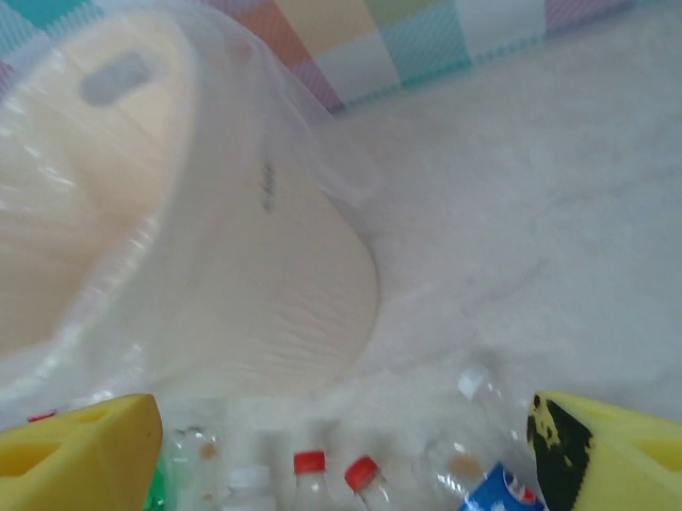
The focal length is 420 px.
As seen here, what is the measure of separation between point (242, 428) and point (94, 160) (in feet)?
1.05

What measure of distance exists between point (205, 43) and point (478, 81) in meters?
0.36

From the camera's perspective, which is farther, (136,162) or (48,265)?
(136,162)

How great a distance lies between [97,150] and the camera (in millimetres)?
376

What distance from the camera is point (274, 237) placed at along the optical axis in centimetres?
26.7

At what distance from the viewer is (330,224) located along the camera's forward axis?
357mm

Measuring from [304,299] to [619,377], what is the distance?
10.33 inches

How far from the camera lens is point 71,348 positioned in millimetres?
187

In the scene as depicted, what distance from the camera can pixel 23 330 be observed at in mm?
308

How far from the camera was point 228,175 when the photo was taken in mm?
221

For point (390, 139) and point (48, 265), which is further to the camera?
point (390, 139)

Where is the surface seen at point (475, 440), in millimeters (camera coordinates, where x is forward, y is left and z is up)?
(366, -123, -161)

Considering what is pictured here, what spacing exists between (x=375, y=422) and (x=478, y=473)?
4.04 inches

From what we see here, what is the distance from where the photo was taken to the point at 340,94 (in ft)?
1.88

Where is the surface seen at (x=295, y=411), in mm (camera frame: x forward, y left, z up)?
(453, 44, -168)

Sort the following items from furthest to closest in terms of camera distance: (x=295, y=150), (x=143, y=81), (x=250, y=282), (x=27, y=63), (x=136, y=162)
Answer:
(x=27, y=63) > (x=136, y=162) > (x=143, y=81) > (x=295, y=150) > (x=250, y=282)

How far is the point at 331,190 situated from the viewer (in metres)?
0.32
